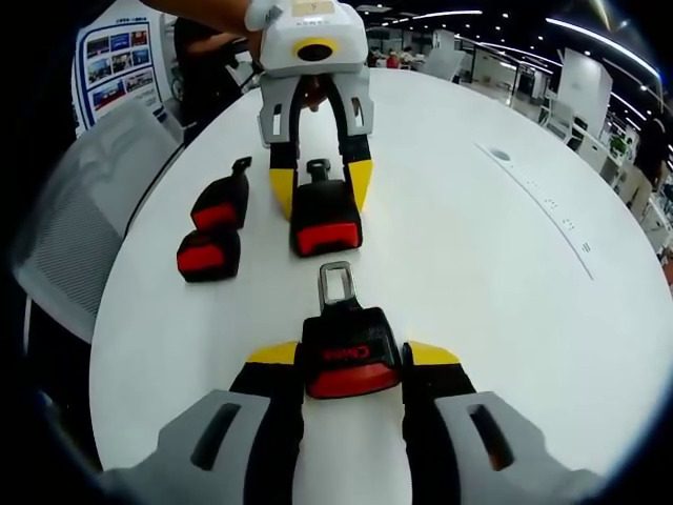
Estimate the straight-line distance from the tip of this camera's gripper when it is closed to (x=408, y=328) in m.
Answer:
0.038

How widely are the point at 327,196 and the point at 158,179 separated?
0.374 metres

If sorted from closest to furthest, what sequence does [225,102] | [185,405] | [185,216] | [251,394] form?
[251,394] → [185,405] → [185,216] → [225,102]

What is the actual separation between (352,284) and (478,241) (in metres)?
0.118

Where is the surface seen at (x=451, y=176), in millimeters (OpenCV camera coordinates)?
(129, -85, 235)

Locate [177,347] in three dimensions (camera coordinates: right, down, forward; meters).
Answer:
(-0.122, 0.073, 0.116)

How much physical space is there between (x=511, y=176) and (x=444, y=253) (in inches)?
8.52

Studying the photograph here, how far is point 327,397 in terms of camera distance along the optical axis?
91 mm

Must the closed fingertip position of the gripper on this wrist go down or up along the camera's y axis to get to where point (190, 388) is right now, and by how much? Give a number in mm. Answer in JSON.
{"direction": "down", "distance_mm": 32}

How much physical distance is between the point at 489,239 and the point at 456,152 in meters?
0.180

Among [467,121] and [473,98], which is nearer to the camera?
[467,121]

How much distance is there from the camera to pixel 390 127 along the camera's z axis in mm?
337

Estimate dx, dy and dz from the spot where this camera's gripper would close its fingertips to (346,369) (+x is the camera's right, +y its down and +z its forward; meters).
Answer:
(-0.003, -0.004, -0.033)

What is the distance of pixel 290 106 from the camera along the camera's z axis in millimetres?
153

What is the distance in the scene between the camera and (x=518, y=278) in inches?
5.58

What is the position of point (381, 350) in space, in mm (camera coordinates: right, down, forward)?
(18, 51, 100)

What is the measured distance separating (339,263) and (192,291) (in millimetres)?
122

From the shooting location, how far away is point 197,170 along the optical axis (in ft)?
0.934

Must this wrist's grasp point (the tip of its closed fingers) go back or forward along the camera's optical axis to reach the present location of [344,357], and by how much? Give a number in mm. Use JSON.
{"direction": "back", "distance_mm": 28}

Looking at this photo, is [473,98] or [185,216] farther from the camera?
[473,98]

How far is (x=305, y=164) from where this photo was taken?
25.8 cm

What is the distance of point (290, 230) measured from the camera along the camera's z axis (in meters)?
0.185

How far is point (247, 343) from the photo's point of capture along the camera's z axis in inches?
4.84

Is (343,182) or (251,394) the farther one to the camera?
(343,182)

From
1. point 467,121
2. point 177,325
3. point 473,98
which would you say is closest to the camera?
point 177,325

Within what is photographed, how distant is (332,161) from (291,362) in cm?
23.3

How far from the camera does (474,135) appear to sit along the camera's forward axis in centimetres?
34.1
